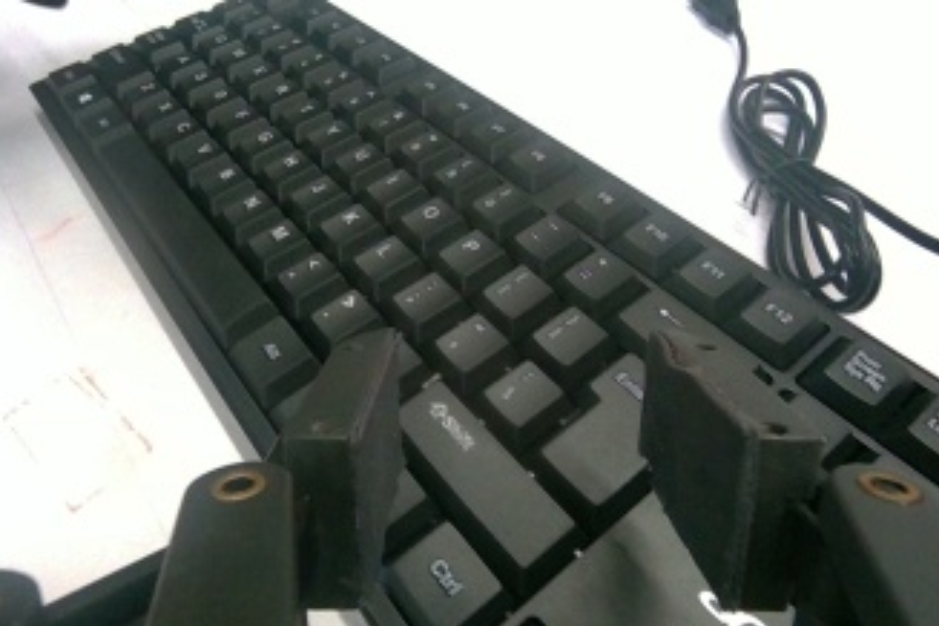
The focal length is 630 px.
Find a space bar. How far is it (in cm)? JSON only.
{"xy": [225, 294], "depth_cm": 17.0}
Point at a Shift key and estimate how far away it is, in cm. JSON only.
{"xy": [515, 526], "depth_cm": 12.3}
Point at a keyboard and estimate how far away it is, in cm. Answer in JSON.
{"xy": [340, 202], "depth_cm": 18.8}
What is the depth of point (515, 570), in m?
0.119
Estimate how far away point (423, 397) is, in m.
0.143
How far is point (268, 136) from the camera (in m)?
0.211
